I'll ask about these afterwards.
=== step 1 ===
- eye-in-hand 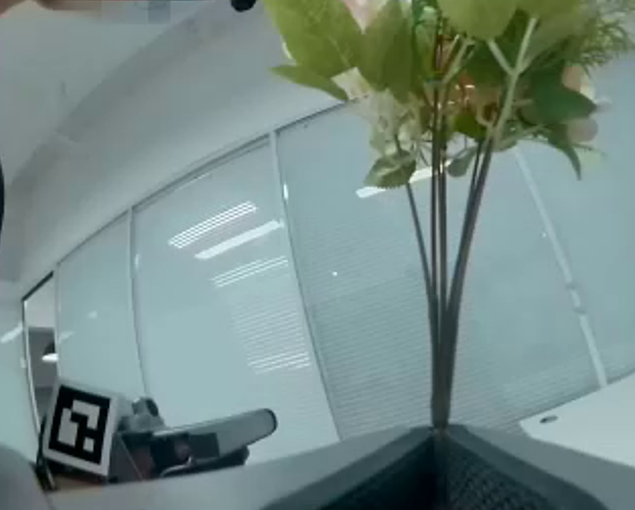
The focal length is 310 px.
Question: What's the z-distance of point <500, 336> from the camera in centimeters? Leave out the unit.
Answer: 62.9

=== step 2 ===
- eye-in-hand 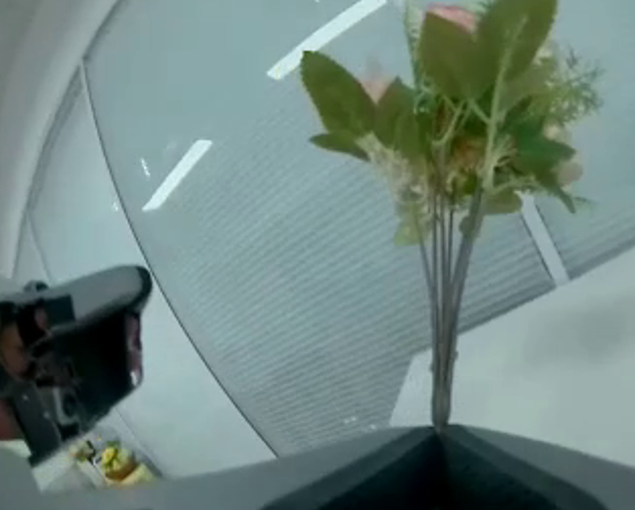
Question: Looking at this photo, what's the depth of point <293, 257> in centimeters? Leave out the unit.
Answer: 71.3

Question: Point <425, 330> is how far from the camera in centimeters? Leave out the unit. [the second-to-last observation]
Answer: 70.8

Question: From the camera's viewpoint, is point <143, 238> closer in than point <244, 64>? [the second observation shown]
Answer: nope

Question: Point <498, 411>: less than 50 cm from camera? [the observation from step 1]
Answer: nope

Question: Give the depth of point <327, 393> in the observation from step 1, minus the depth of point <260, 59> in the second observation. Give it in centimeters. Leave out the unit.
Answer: 13.8

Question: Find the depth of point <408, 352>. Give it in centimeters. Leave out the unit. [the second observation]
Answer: 63.3

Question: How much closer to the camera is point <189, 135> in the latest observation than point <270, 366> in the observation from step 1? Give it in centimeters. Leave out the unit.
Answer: 11.9

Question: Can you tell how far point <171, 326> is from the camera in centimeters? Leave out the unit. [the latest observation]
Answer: 90.5

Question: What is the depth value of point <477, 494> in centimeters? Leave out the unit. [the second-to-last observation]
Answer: 6.2

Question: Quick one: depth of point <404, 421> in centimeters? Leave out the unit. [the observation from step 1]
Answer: 71.2

